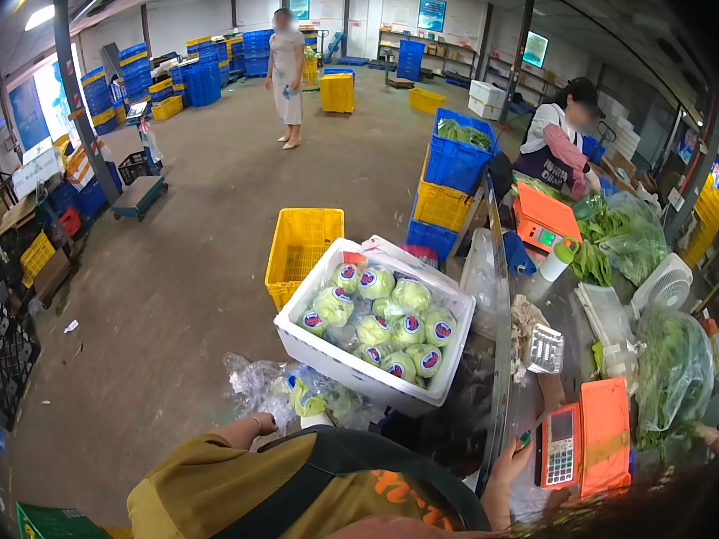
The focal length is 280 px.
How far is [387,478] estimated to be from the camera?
0.244 metres

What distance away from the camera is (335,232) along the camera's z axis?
1715 millimetres

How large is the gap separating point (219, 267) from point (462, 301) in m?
1.532

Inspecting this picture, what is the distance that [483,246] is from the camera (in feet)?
4.767

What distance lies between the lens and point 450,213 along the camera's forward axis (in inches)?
61.82

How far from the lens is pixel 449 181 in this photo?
1.417 metres

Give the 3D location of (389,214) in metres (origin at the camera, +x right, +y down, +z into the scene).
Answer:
(0.234, -0.429, 2.125)

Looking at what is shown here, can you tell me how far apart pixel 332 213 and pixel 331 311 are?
35.89 inches

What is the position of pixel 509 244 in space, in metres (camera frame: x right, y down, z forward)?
(0.515, -0.087, 0.841)

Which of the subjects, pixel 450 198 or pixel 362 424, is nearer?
pixel 362 424

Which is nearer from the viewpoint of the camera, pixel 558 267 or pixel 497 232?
pixel 558 267

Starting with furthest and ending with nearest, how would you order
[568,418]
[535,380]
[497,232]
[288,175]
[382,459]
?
[288,175] > [497,232] > [535,380] > [568,418] > [382,459]

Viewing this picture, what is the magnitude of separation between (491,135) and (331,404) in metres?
1.745

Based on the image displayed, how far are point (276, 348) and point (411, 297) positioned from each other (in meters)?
0.840

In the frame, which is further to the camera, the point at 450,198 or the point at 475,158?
the point at 450,198

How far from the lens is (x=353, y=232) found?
6.355 feet

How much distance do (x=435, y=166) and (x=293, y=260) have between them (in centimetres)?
104.8

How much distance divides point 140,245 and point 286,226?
130.2 centimetres

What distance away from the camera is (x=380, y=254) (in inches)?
41.18

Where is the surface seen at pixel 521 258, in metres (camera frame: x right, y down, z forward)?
(0.565, -0.039, 0.839)

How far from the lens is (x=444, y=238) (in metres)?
1.724

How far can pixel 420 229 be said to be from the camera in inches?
67.75

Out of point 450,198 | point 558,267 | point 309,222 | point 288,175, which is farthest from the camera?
point 288,175
